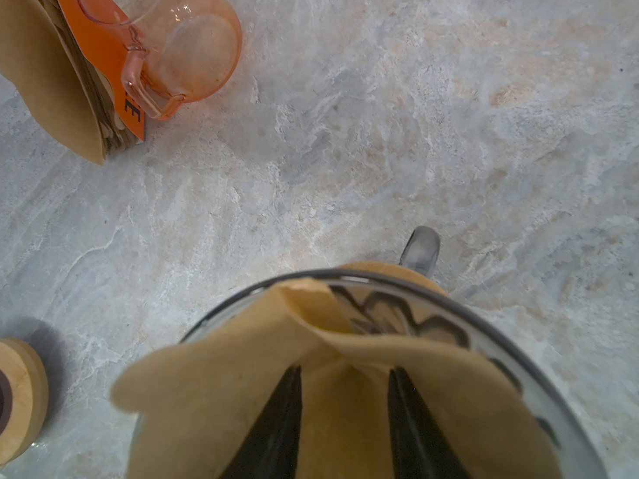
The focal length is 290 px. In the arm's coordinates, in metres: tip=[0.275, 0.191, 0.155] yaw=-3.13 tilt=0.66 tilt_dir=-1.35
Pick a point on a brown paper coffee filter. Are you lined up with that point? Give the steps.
Brown paper coffee filter: at (32, 60)
Going straight down, the gripper lands at: (372, 317)
Error right in the picture: about -0.238 m
Error up in the picture: about 0.180 m
Picture right, in the arm's axes = (cos(yaw), sin(yaw)) = (cos(-3.13), sin(-3.13)) = (-1.000, -0.012)
Picture up, in the arm's axes = (-sin(yaw), cos(yaw)) = (0.012, -1.000)
Move = error right * picture right + error up * picture up = -0.238 * (-1.000, -0.012) + 0.180 * (0.012, -1.000) = (0.240, -0.177) m
New position = tip + move = (0.275, 0.191) + (0.240, -0.177) = (0.515, 0.014) m
Length of the move = sqrt(0.240^2 + (-0.177)^2) = 0.298 m
Lined up (within 0.02 m)? 0.298 >= 0.02, so no
